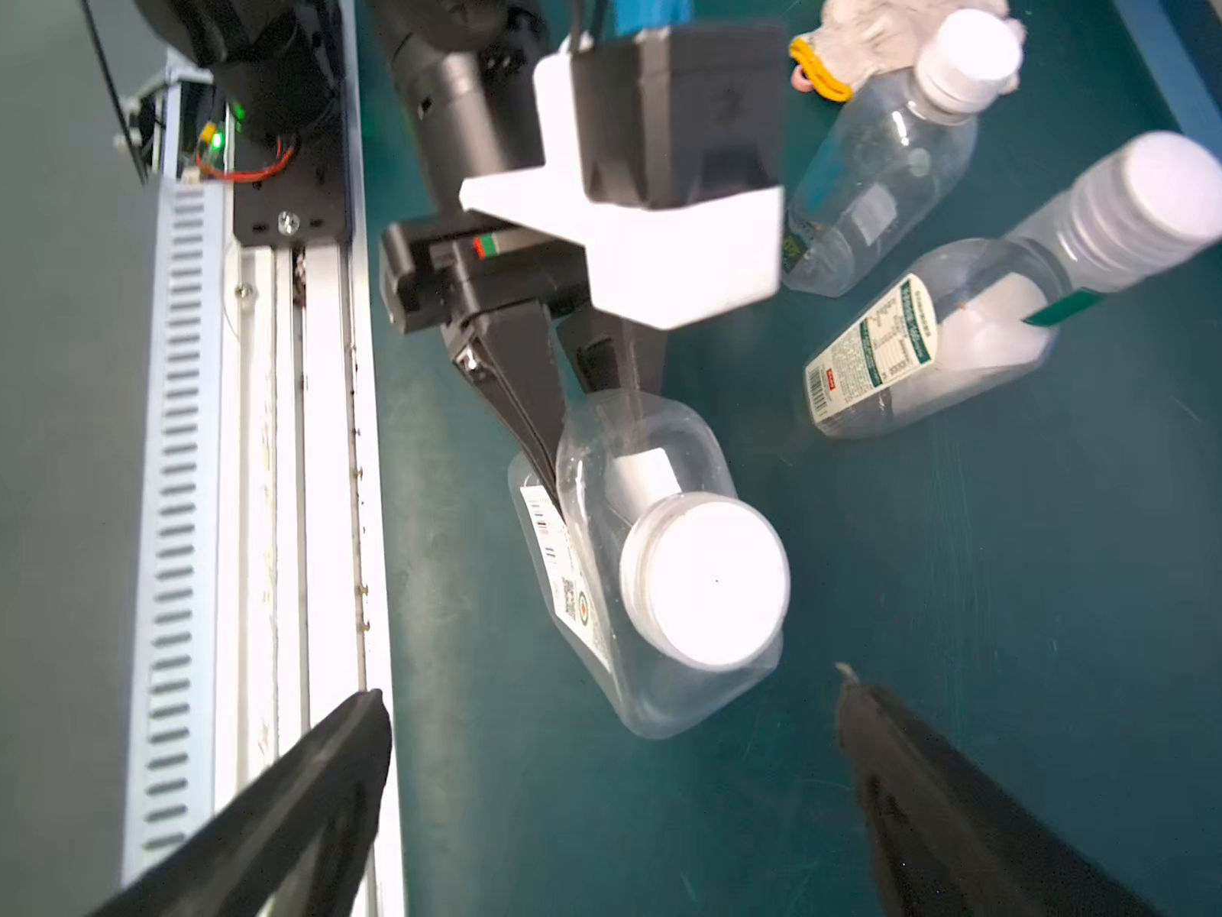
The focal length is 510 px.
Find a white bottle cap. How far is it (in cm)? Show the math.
Position in the image: (1153, 202)
Opposite edges: (1115, 152), (1182, 261)
Apparent span = √((1182 − 1115)² + (261 − 152)²) = 128 px
True span ≈ 4.1 cm
Depth = focal length × true span / apparent span = 510 × 4.1 / 128 = 16.3 cm
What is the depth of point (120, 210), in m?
0.346
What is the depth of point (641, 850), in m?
0.280
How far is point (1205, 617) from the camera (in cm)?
35.5
